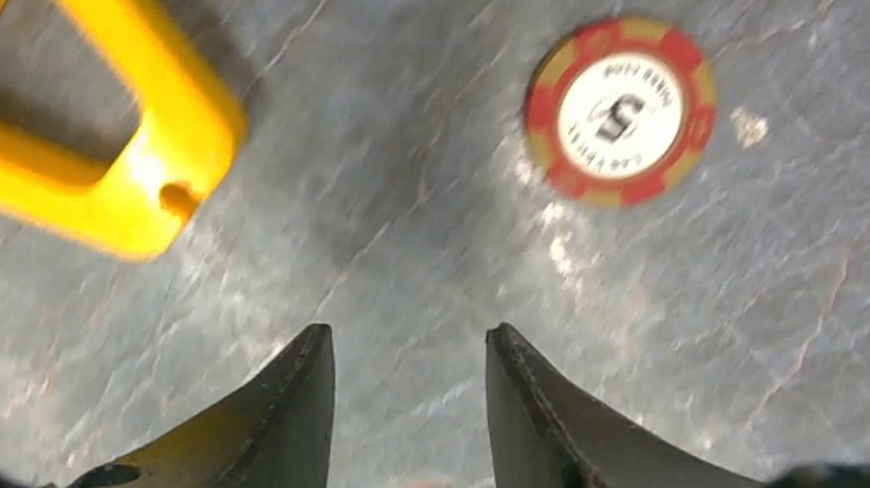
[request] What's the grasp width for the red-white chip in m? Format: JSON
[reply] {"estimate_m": 0.040}
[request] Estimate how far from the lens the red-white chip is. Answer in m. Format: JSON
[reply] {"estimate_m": 0.152}
